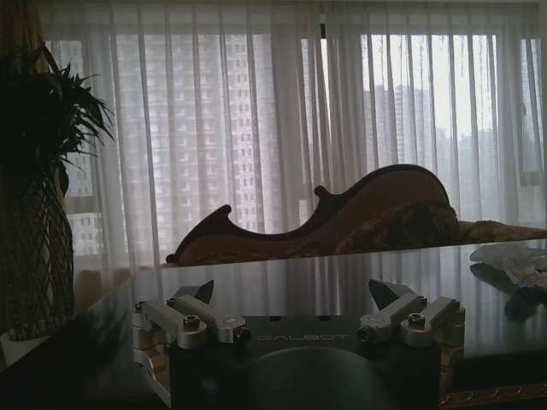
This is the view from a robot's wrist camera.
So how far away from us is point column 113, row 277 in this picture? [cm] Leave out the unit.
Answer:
239.1
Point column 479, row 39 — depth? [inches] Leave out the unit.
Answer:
105.1
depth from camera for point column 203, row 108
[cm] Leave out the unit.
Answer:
241.5
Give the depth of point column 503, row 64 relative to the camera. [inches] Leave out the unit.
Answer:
106.3
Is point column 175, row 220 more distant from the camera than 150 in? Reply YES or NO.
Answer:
NO
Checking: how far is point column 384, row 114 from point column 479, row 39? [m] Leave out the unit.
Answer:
1.012
